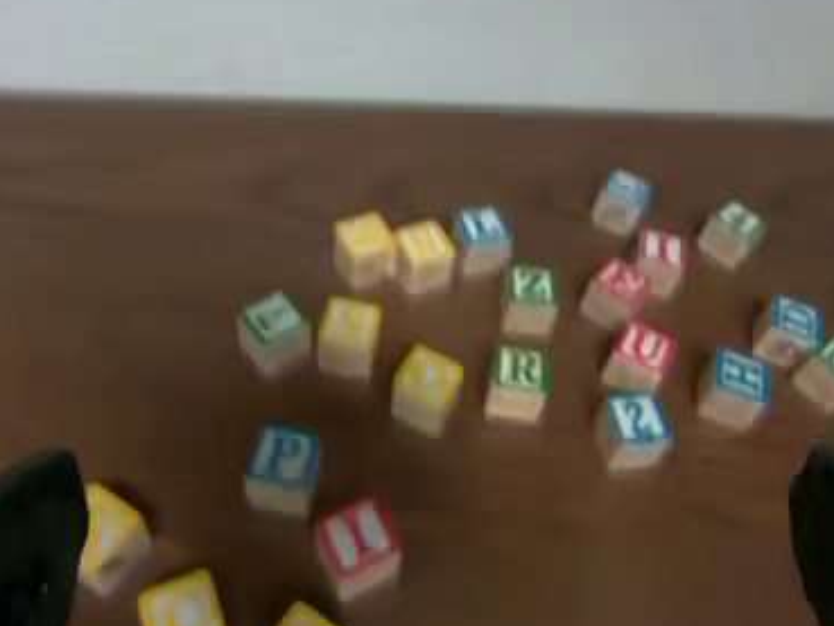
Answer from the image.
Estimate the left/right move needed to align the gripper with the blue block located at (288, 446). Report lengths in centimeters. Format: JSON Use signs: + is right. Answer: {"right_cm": -6.9}
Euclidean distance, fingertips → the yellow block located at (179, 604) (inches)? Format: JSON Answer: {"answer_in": 10.2}
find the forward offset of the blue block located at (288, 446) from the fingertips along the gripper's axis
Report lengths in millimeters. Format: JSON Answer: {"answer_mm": 201}
